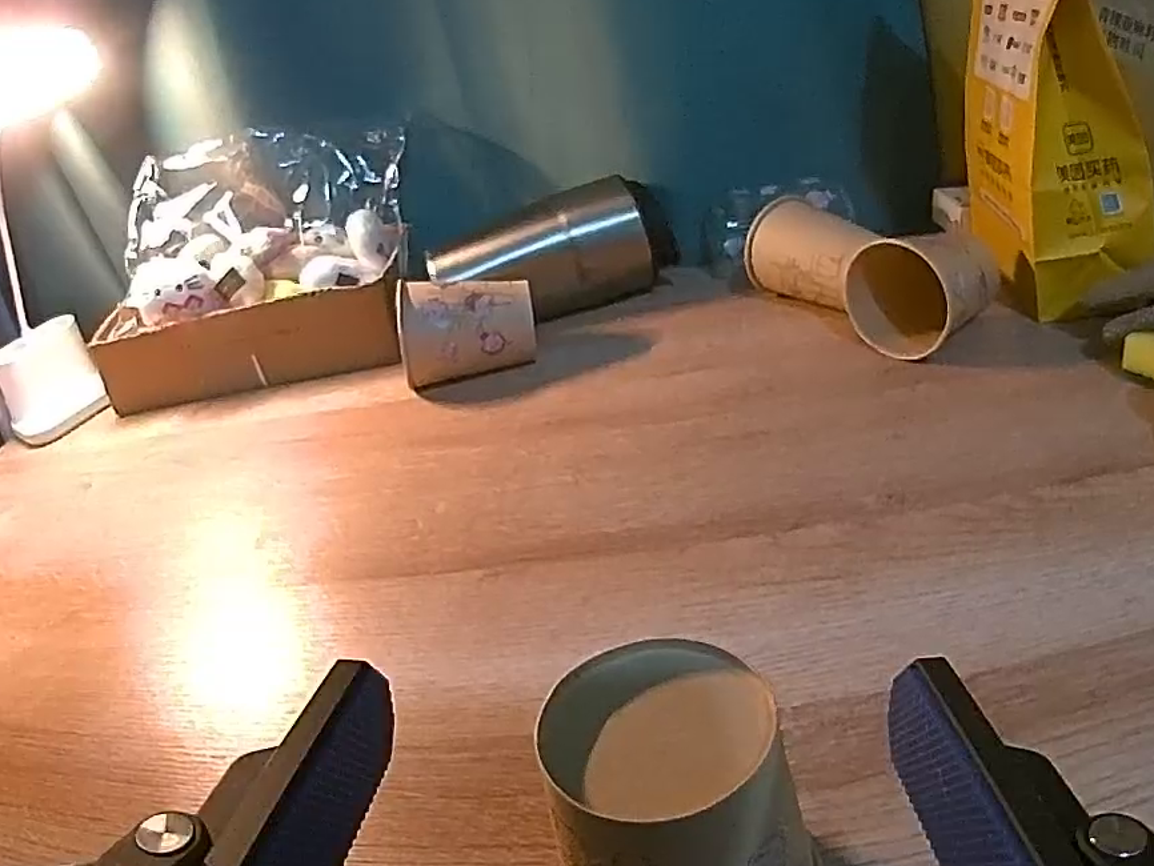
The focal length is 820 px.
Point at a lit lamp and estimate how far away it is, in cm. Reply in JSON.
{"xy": [0, 77], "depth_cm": 44.7}
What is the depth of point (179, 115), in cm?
54.6
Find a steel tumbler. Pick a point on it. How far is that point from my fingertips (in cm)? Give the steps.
Where the fingertips would meet: pixel (646, 674), depth ~ 12.9 cm
Steel tumbler: pixel (553, 251), depth ~ 55.4 cm
Forward = object depth - fingertip depth = 55.4 - 12.9 = 42.5 cm
Right of the fingertips ~ -6.0 cm
Down from the fingertips ~ -17.2 cm
Total distance = sqrt(forward**2 + right**2 + down**2) = sqrt(42.5**2 + (-6.0)**2 + (-17.2)**2) = 46.2 cm
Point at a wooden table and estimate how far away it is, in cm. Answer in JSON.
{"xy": [786, 497], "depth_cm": 36.9}
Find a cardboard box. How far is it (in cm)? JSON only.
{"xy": [240, 357], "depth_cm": 54.9}
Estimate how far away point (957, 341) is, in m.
0.468
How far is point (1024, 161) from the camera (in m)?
0.428
